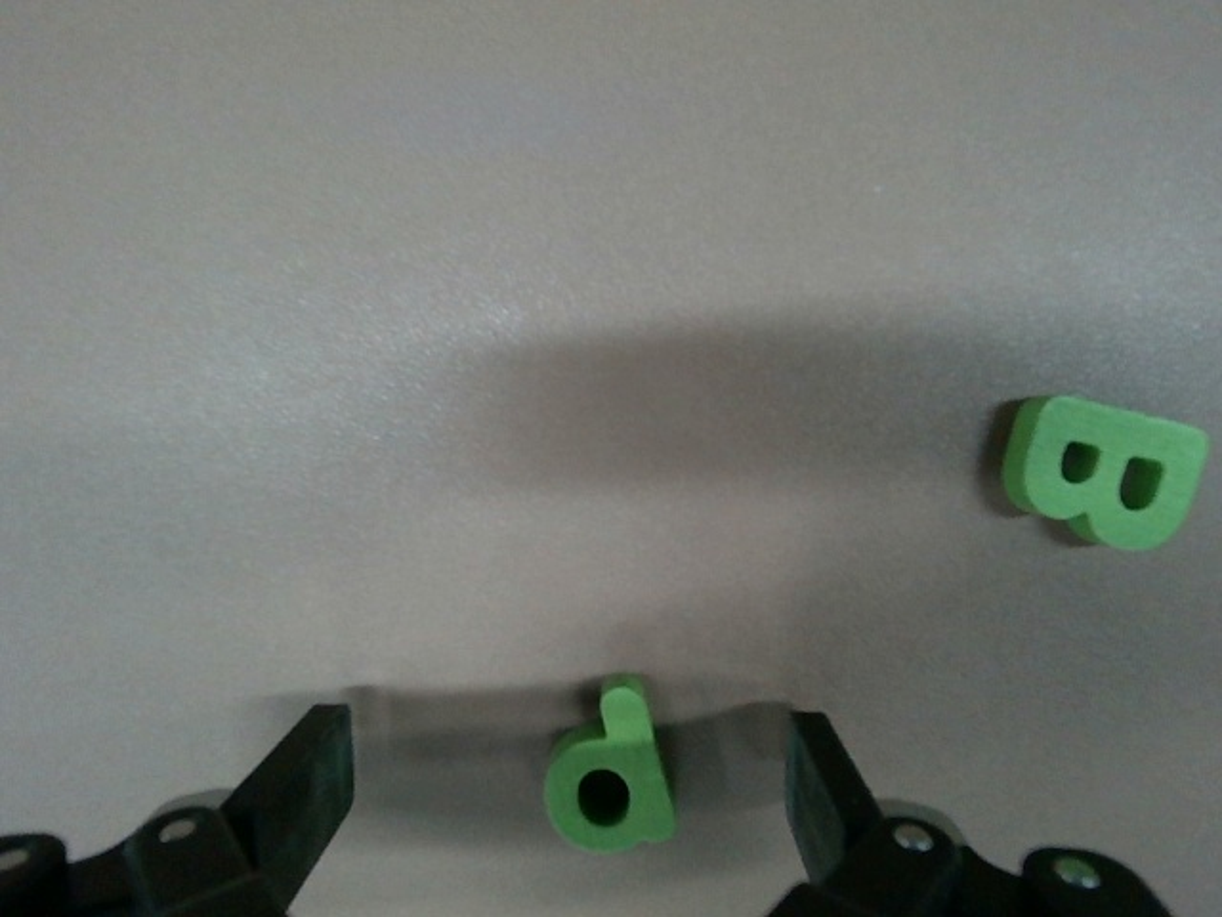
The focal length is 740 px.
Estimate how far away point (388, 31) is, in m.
0.137
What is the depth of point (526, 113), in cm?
13.8
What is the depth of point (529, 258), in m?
0.140
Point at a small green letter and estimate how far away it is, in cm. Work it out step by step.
Location: (1104, 469)
Edge pixels: (1083, 538), (1118, 409)
Size in pixels = sqrt((1118 - 1083)**2 + (538 - 409)**2) = 134 px
True size ~ 2.5 cm
Distance = focal length * true size / size in pixels = 740 * 2.5 / 134 = 13.8 cm
